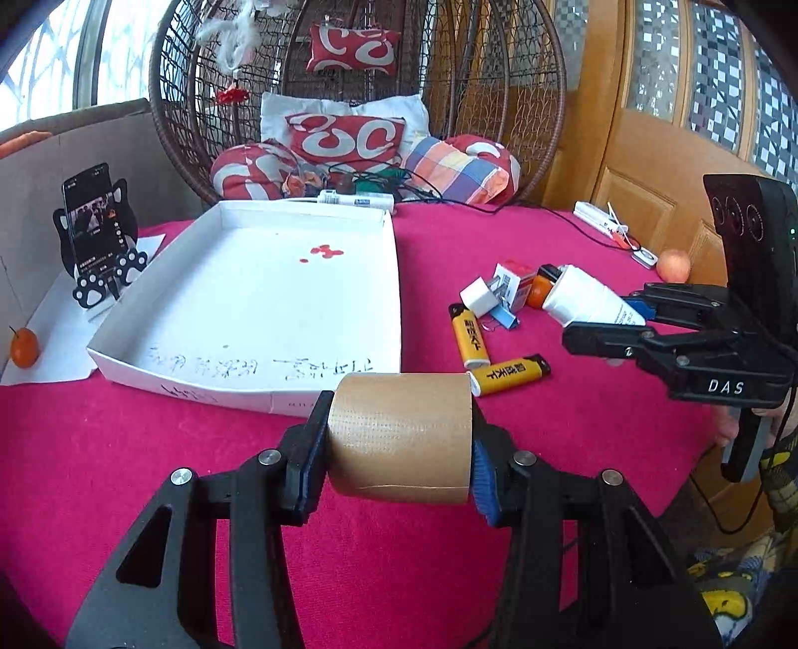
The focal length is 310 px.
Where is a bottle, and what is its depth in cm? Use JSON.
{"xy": [584, 295], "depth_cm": 14.1}
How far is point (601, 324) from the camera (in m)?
0.133
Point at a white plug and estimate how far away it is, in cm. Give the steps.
Pixel: (479, 295)
Edges: (471, 283), (491, 308)
Size in the image = sqrt((491 - 471)^2 + (308 - 283)^2) = 32 px
Physical size: about 3.2 cm
Distance = focal length * physical size / size in the image = 310 * 3.2 / 32 = 31.0 cm
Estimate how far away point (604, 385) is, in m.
0.249
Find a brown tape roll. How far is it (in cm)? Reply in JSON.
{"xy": [399, 415], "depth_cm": 9.4}
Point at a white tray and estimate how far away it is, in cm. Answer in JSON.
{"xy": [250, 280], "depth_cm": 30.0}
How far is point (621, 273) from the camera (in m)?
0.455
